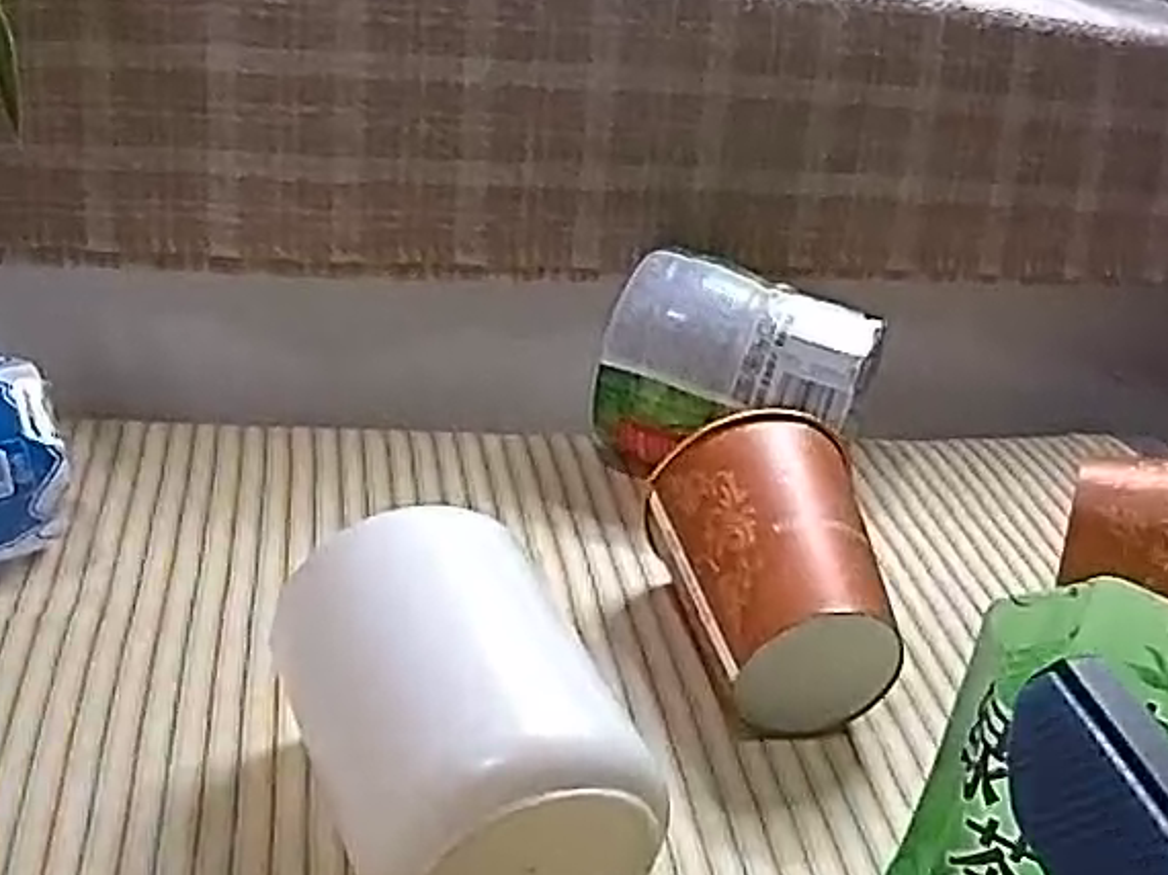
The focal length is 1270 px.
### Does the orange paper cup near column 753, row 509 measure less than 10 cm from side to side? Yes or no?
Yes.

### Judging from the image, how far is the orange paper cup near column 753, row 509 from the white cup near column 490, row 785? Reply in plain English.
Estimated: 15 cm.

